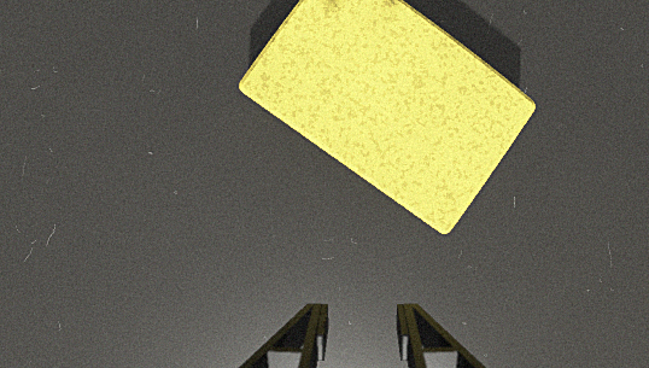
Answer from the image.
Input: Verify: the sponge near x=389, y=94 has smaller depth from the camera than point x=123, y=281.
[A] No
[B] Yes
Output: B
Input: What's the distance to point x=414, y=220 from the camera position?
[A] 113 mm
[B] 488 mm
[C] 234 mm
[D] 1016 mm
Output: C
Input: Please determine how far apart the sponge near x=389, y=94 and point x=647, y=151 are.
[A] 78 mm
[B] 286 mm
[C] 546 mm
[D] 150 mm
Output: D
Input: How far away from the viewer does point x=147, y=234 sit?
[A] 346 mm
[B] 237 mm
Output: B
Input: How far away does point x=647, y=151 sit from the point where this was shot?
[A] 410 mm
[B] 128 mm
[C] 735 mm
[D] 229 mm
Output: D
